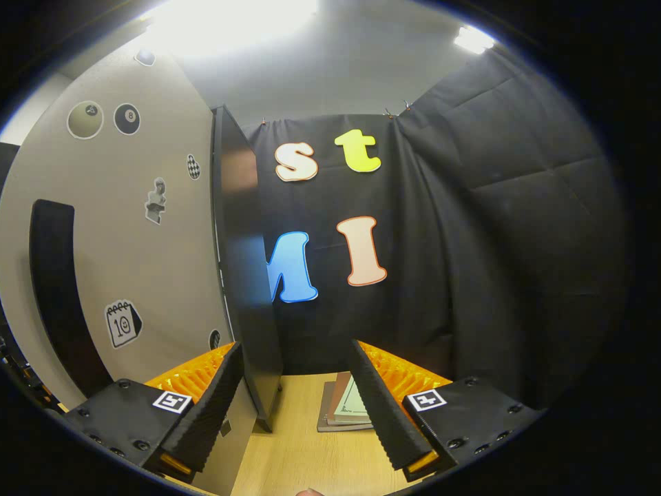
The spot at <305, 390> and the spot at <206, 298>: which of them is farther from the lens?
the spot at <305, 390>

Check whether the distance from the camera to the spot at <239, 111> exceeds 26 in. Reply YES or NO.
YES

The spot at <471, 308> is how far from the camera, in inches?
roughly 25.9 in

Is the gap between the camera and the spot at <200, 299> smaller than 6 in? Reply YES or NO.
NO

Give me the depth of the spot at <383, 188>. [inches]
roughly 36.3 in

For this image, determine the depth of the spot at <366, 305>. [inches]
roughly 33.9 in

How far is the spot at <206, 298> to the spot at <366, 305>, in inches?
roughly 27.3 in

how far apart the spot at <471, 308> and the spot at <200, 299>
[inches]
roughly 32.5 in

